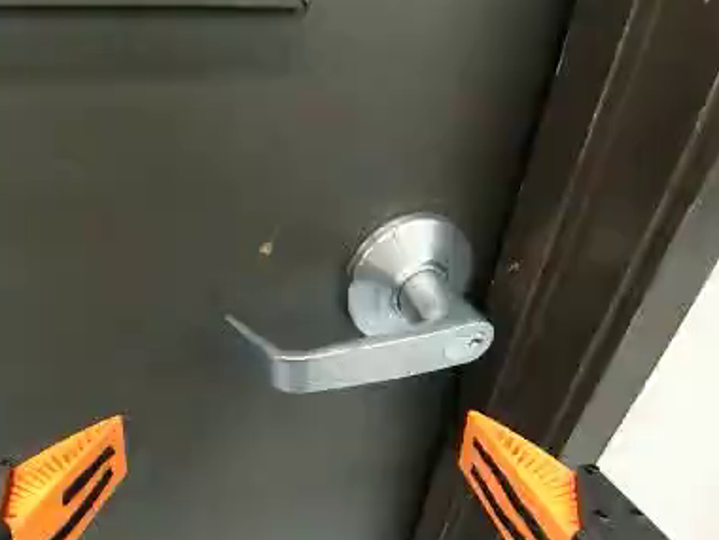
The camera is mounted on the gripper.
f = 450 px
depth order point (494, 448) vs point (237, 95) - farther: point (237, 95)
point (644, 141)-point (424, 235) closer to camera: point (644, 141)
lens-to-point (494, 52) distance (inches): 10.0
depth reading for point (653, 29) (inches): 8.7
estimated depth of point (140, 383) (inches): 9.9
line length point (494, 52) to point (140, 383) (inches): 10.4
